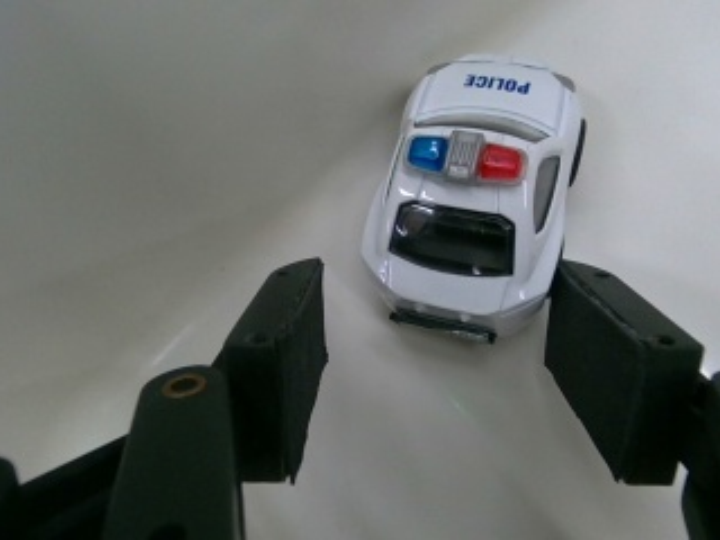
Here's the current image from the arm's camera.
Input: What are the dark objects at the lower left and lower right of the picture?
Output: They are the two black jaws of a gripper.
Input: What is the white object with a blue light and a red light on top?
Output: It is a toy police car.
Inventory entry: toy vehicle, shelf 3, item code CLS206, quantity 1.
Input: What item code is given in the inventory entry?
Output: CLS206
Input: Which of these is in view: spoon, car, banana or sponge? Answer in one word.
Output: Car
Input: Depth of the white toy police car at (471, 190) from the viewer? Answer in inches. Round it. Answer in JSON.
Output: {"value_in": 4}
